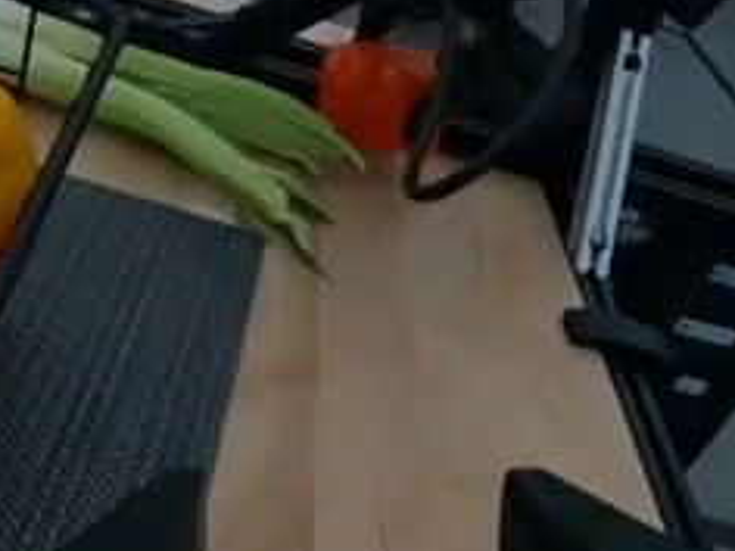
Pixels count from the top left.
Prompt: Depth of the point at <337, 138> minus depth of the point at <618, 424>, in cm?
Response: 10.0 centimetres

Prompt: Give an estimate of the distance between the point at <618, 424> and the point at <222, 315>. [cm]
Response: 19.0 centimetres

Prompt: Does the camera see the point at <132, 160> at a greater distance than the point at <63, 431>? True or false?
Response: true

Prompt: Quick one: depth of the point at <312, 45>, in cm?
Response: 69.4 centimetres

